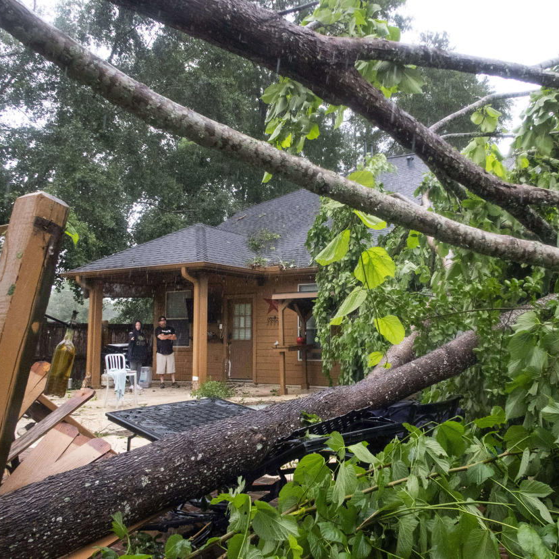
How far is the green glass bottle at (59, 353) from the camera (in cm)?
161.9
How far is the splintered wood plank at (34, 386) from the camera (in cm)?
259.0
